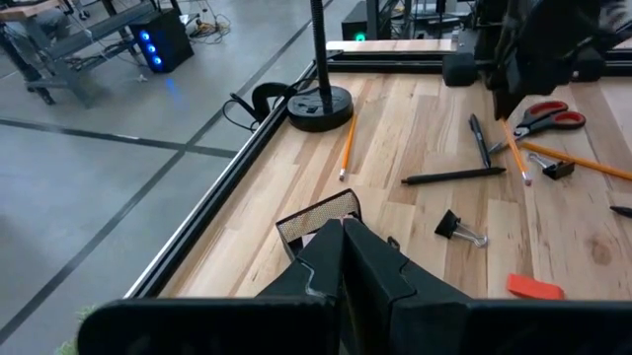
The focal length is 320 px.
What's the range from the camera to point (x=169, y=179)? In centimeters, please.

Relative to the camera, point (x=169, y=179) sits at a depth of 201.7 cm.

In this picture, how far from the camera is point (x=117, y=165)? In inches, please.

Relative to the camera, point (x=117, y=165) sits at a depth of 88.3 in.

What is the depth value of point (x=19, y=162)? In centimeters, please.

Point (x=19, y=162) appears at a camera distance of 246.6 cm.

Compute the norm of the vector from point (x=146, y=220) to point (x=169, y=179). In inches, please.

Measured in 3D, the distance from point (x=146, y=220) to point (x=169, y=179) is 13.0 in.

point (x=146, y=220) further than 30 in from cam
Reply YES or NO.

YES

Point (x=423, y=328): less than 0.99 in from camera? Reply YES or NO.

NO

